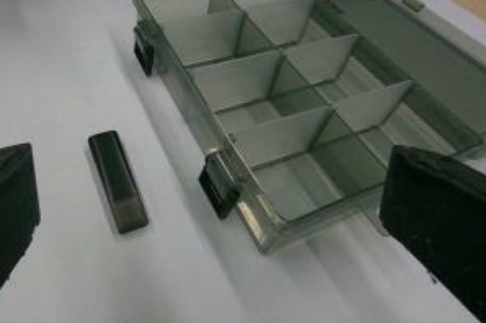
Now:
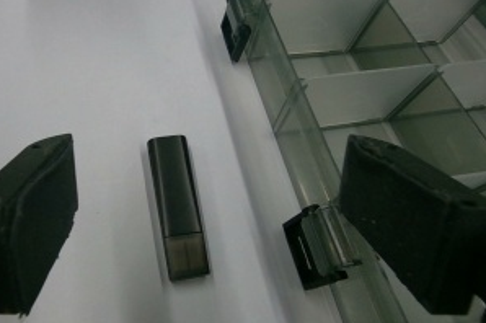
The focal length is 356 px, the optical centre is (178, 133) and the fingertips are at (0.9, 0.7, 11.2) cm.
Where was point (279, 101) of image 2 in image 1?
[182, 96]
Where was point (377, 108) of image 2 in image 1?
[255, 89]
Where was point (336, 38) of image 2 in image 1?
[220, 47]
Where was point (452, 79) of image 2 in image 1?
[295, 59]
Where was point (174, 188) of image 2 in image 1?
[113, 167]
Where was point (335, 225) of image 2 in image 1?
[224, 160]
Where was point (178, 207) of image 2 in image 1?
[118, 180]
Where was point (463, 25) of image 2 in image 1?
[309, 26]
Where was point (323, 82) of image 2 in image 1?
[205, 72]
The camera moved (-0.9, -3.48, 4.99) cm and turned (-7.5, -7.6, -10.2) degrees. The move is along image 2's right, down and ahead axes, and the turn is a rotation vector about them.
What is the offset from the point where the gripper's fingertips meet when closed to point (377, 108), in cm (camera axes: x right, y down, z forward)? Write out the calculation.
Match in image 1: (255, 89)
Lens distortion: small
With the camera's turn undone = (255, 89) rotated by (7.5, 7.6, 10.2) degrees = (320, 58)
Parallax in x = 320 - 377 = -57 px
Pixels from centre = 320 - 178 = 142 px
Depth = (focal length * move right - pixels from centre * move ahead) / parallax = (356 * (-0.9) - 142 * 4.99) / (-57) = (-320.4 - 708.58) / (-57) = -1028.98 / (-57) = 18.1 cm
Right of the camera = (x - centre x) * depth / focal length = (377 - 178) * 18.1 / 356 = 10.1 cm
Down from the camera = (y - centre y) * depth / focal length = (108 - 133) * 18.1 / 356 = -1.3 cm
From the fingertips = (right, down, depth) - fingertips = (10.1, -1.3, 18.1) - (0.9, 0.7, 11.2) = (9.2, -2.0, 6.9) cm
Between the fingers? no
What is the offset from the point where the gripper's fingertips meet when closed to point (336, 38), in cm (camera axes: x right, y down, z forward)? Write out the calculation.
Match in image 1: (220, 47)
Lens distortion: small
With the camera's turn undone = (220, 47) rotated by (7.5, 7.6, 10.2) degrees = (292, 7)
Parallax in x = 292 - 336 = -44 px
Pixels from centre = 292 - 178 = 114 px
Depth = (focal length * move right - pixels from centre * move ahead) / parallax = (356 * (-0.9) - 114 * 4.99) / (-44) = (-320.4 - 568.86) / (-44) = -889.26 / (-44) = 20.2 cm
Right of the camera = (x - centre x) * depth / focal length = (336 - 178) * 20.2 / 356 = 9.0 cm
Down from the camera = (y - centre y) * depth / focal length = (38 - 133) * 20.2 / 356 = -5.4 cm
From the fingertips = (right, down, depth) - fingertips = (9.0, -5.4, 20.2) - (0.9, 0.7, 11.2) = (8.1, -6.1, 9.0) cm
Between the fingers? no
